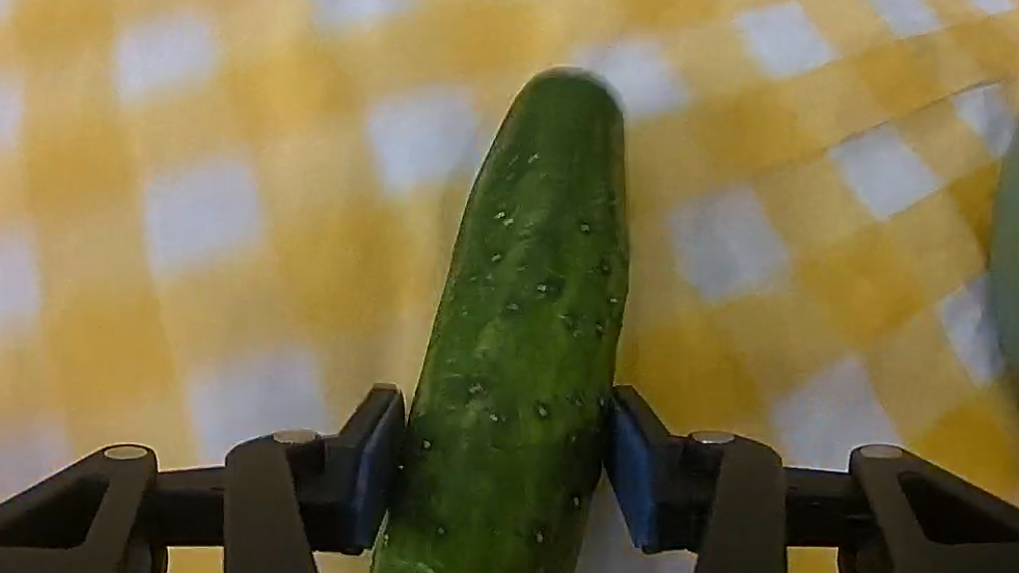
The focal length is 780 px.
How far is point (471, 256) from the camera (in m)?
0.150
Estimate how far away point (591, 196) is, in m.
0.156
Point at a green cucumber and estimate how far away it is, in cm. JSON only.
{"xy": [503, 436], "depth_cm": 12.5}
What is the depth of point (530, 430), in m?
0.126
